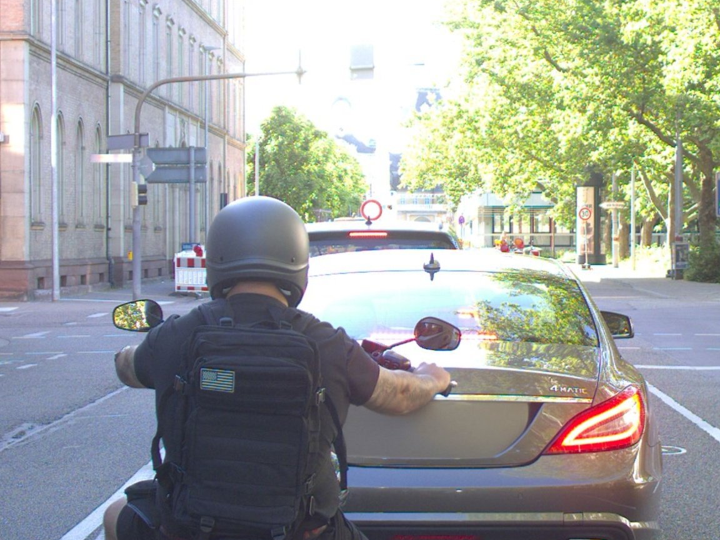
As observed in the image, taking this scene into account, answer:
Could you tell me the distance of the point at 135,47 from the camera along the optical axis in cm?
6096

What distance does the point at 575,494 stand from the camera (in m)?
7.97

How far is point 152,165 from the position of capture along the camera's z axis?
63999 mm

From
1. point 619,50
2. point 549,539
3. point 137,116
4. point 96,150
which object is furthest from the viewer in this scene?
point 619,50

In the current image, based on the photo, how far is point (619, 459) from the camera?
26.3 ft

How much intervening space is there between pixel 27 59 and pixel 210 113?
2957 centimetres

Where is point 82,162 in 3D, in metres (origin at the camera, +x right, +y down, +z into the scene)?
(-6.98, -2.69, 54.16)

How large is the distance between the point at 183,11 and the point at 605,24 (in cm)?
1399

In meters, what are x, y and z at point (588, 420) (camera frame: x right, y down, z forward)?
(0.85, 0.56, 7.96)

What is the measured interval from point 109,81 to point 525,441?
166ft

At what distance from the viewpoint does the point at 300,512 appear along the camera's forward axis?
4971 mm

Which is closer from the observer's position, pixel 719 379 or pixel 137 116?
pixel 719 379

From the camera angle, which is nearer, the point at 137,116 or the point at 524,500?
the point at 524,500

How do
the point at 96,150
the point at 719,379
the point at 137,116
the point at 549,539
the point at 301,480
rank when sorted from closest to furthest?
the point at 301,480
the point at 549,539
the point at 719,379
the point at 96,150
the point at 137,116

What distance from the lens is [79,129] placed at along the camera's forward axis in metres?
54.0

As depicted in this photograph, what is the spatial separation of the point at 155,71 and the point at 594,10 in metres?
15.0

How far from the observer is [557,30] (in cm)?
7599

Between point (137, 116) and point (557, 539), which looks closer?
point (557, 539)

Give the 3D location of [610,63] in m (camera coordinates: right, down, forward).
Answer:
(8.48, -6.94, 72.09)

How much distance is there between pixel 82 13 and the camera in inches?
2132

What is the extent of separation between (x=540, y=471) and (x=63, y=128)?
44288 millimetres

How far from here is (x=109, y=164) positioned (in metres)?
57.8

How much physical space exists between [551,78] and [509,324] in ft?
225
